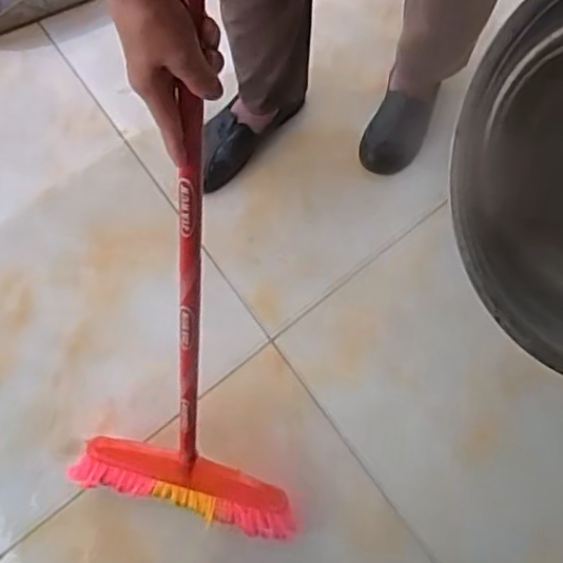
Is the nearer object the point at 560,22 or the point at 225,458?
the point at 560,22

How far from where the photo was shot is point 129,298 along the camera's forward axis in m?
1.072

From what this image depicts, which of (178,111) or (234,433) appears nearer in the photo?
(178,111)

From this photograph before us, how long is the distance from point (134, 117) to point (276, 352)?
0.458 m

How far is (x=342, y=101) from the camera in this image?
3.640ft

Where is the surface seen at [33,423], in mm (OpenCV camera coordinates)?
(-367, 198, 1055)

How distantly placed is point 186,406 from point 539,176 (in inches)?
18.37

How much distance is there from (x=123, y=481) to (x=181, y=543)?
0.423ft

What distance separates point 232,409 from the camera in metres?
1.028

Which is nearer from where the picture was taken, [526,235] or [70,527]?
[526,235]

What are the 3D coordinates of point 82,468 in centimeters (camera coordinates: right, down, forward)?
(-27.1, 24.5, 98.6)

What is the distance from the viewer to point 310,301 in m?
1.083

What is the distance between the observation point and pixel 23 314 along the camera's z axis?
107.4 cm

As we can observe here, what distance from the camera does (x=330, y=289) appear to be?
1.088 meters

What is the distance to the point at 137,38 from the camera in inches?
17.06

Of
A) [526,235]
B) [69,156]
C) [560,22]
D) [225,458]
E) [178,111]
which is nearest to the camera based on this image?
[178,111]

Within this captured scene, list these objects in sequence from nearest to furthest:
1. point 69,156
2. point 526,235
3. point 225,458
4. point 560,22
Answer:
point 560,22, point 526,235, point 225,458, point 69,156

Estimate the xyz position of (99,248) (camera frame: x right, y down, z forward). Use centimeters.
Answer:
(-29.2, -6.1, 108.6)

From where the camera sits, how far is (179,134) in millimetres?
515

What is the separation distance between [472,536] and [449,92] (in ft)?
2.245

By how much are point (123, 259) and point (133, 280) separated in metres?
0.038

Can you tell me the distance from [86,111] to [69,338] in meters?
0.383

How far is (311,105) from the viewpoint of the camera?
1108 mm
